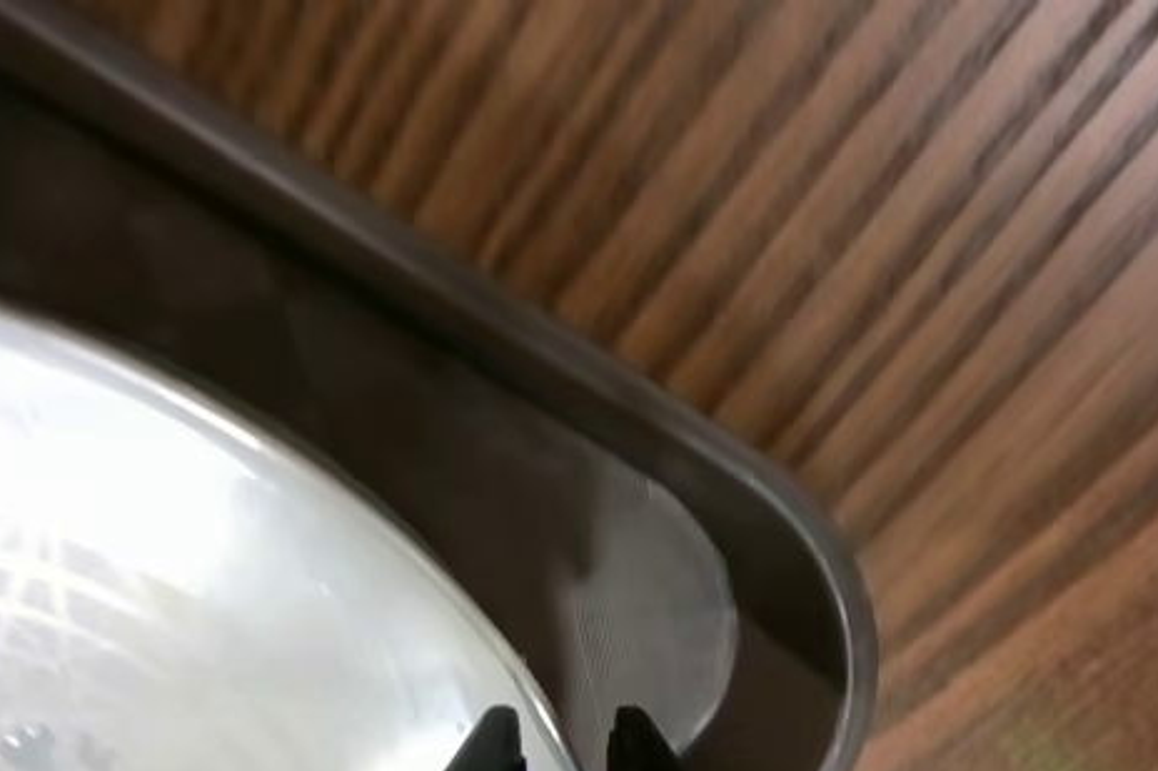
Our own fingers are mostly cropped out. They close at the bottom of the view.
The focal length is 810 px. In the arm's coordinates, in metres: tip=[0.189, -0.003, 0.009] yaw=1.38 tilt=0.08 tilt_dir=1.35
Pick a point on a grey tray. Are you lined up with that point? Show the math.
Grey tray: pixel (6, 158)
Where the gripper would land: (554, 624)
Gap right in the picture ≈ -0.059 m
Gap up in the picture ≈ 0.063 m
Picture right, in the arm's axes = (cos(yaw), sin(yaw)) = (cos(1.38), sin(1.38)) = (0.190, 0.982)
Picture up, in the arm's axes = (-sin(yaw), cos(yaw)) = (-0.982, 0.190)
Move = gap right × picture right + gap up × picture up = -0.059 × (0.190, 0.982) + 0.063 × (-0.982, 0.190) = (-0.073, -0.046) m
New position = tip + move = (0.189, -0.003) + (-0.073, -0.046) = (0.116, -0.049) m
Distance to move = √((-0.073)² + (-0.046)²) = 0.086 m
Lined up (within 0.02 m)? 0.086 ≥ 0.02, so no
